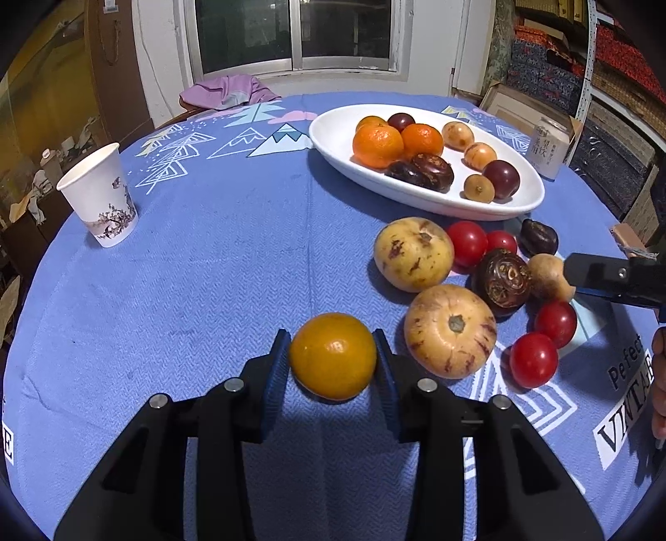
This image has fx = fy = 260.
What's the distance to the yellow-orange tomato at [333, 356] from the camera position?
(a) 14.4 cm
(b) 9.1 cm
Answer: (b) 9.1 cm
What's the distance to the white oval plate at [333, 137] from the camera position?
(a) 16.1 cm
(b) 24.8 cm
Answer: (b) 24.8 cm
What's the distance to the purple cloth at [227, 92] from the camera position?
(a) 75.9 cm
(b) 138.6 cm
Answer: (a) 75.9 cm
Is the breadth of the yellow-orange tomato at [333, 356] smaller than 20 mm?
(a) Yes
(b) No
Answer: (b) No
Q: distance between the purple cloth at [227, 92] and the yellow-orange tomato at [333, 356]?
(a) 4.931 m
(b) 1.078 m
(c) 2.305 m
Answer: (b) 1.078 m
